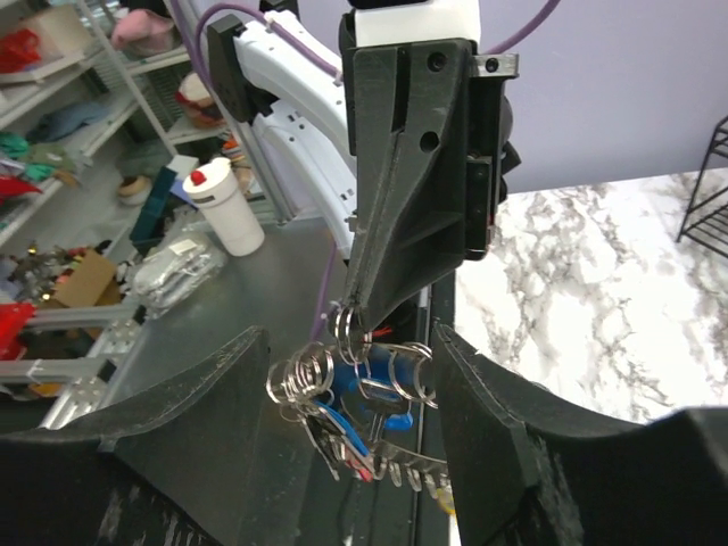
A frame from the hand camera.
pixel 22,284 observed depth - 186.5 centimeters
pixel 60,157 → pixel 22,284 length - 58.3 centimeters
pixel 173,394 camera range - 8.9 centimeters
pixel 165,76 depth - 235.4 centimeters
